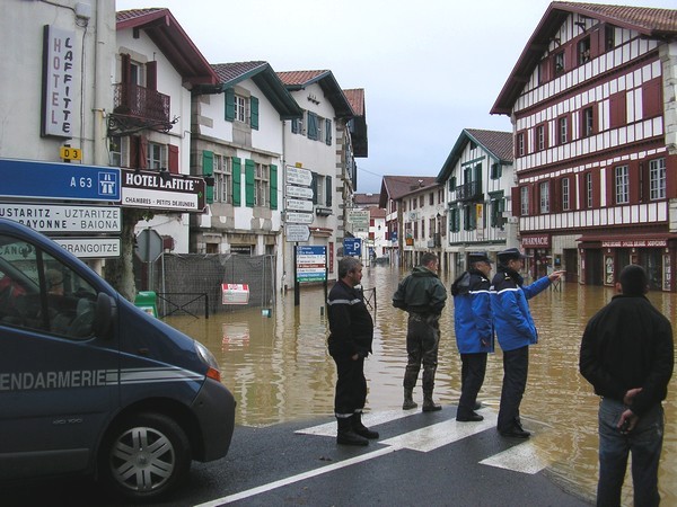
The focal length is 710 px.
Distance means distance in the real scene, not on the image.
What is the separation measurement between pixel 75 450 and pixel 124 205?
36.2ft

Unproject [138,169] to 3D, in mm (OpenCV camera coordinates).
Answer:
(-4321, -1814, 15258)

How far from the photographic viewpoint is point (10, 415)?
4.53 meters

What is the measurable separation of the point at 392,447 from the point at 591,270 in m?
31.4

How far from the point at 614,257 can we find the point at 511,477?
29.3m

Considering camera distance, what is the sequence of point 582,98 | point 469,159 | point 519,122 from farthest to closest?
point 469,159 → point 519,122 → point 582,98

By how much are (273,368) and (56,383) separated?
687 centimetres

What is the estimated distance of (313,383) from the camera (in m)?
10.2

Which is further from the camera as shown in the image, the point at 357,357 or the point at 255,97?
the point at 255,97

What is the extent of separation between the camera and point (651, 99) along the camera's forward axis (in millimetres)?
29359

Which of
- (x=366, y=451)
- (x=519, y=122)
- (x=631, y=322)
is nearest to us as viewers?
(x=631, y=322)

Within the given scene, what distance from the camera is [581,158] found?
1387 inches

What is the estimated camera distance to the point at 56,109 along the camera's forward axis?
13.3 metres

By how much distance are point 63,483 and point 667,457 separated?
5.13 meters

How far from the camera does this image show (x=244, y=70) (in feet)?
90.0

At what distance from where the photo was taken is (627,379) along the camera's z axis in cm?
442

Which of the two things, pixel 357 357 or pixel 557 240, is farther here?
pixel 557 240

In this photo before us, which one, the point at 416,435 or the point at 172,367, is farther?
the point at 416,435

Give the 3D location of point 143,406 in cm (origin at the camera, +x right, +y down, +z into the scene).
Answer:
(-138, 109, 503)

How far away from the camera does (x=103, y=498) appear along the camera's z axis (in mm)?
5062

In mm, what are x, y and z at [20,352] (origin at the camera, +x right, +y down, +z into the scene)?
(-2058, 640, 4582)

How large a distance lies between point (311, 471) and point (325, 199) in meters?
30.2

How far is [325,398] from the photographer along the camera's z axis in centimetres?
916
